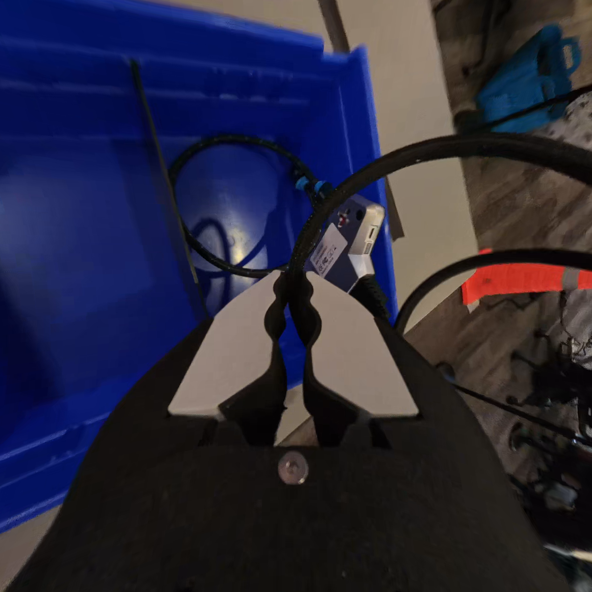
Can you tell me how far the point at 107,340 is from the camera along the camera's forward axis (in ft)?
0.660

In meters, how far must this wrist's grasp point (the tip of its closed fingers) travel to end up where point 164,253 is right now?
0.135

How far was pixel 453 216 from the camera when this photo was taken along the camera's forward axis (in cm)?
39.1

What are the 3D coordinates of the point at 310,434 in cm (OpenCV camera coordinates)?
(6.5, 64.4, 115.2)

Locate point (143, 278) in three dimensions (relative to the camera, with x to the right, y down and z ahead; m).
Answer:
(-0.128, -0.015, 0.208)

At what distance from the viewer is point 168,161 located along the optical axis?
207mm

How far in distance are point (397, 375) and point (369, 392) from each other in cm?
1.1

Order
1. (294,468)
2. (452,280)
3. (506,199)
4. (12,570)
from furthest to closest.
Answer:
(506,199)
(452,280)
(12,570)
(294,468)

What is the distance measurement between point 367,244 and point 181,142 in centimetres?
17.8

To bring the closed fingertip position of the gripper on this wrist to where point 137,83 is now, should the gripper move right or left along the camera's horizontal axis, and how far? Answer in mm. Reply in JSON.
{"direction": "left", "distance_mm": 89}

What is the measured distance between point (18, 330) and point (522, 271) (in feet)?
6.067

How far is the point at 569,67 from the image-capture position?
1.341 metres

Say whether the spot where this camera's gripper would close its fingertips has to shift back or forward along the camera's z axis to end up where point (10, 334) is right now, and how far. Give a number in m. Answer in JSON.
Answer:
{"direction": "forward", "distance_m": 0.032}

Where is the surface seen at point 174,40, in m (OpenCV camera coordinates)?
(-0.063, -0.134, 0.130)

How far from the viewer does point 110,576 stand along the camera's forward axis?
37 millimetres

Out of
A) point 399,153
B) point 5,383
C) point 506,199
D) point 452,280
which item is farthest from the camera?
point 506,199

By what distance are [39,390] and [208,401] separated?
20.7 centimetres

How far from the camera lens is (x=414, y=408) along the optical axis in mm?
64

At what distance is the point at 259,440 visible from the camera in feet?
0.613

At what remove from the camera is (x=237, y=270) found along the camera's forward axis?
0.645ft

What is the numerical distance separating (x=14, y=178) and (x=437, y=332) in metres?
1.739

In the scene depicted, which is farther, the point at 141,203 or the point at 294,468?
the point at 141,203

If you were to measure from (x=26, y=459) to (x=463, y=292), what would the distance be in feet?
6.051

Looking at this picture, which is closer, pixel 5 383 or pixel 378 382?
pixel 378 382

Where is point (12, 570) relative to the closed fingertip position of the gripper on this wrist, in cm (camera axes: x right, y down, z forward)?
(-21.8, 22.2, 4.8)

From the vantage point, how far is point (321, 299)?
0.104 metres

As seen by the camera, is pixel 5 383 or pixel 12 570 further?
pixel 12 570
